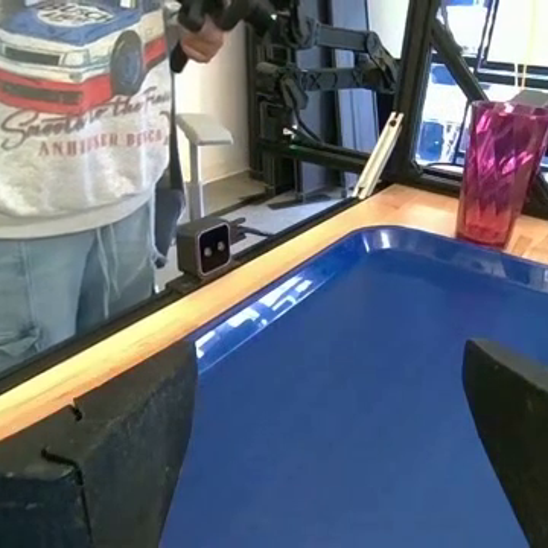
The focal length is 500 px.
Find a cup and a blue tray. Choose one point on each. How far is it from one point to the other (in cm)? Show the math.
Cup: at (512, 128), depth ≈ 53.8 cm
Blue tray: at (335, 461), depth ≈ 29.9 cm
Gap across the image ≈ 34.9 cm
Depth gap = 53.8 − 29.9 = 23.9 cm
Distance = √(gap across the image² + depth gap²) = √(34.9² + 23.9²) = 42.3 cm
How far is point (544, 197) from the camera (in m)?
0.692
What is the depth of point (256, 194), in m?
3.184
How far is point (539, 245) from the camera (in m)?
0.610
